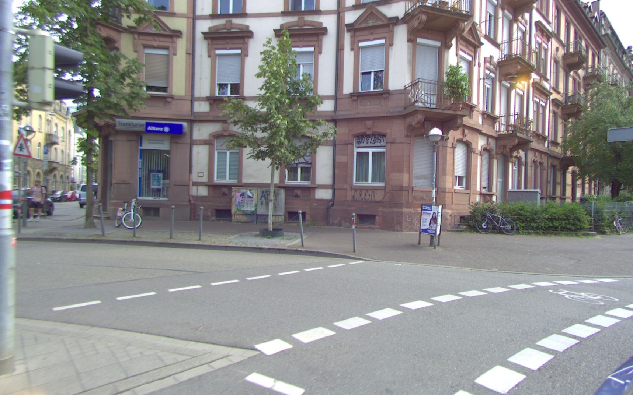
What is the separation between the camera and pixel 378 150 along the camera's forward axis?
15.1 meters

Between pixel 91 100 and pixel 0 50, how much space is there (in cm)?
1145

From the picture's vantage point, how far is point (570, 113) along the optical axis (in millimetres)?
27285

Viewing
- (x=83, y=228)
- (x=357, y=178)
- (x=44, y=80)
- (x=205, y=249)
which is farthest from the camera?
(x=357, y=178)

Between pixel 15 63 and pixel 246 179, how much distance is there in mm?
13310

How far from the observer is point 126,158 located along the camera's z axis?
16.4 meters

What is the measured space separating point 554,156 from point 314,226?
1959 centimetres

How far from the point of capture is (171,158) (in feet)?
54.3

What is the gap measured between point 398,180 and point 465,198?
3717 millimetres

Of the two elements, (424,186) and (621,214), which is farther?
(621,214)

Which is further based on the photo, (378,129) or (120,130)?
(120,130)

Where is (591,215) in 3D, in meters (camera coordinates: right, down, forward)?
(11.96, 0.76, 15.61)

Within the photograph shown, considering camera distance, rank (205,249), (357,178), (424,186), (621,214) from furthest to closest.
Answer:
(621,214)
(357,178)
(424,186)
(205,249)

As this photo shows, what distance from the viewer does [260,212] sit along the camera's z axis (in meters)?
15.8

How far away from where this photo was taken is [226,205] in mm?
16372

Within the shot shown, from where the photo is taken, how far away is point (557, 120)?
84.0ft

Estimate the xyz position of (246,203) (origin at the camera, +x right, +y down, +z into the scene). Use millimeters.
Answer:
(-3002, 228, 15864)

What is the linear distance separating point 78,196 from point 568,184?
38752 millimetres

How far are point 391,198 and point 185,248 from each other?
8.15 metres

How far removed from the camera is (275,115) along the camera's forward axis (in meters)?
11.2

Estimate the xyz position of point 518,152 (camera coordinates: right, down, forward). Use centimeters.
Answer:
(1139, -245, 2030)

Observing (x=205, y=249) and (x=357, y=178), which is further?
(x=357, y=178)

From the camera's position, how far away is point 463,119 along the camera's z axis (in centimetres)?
1396
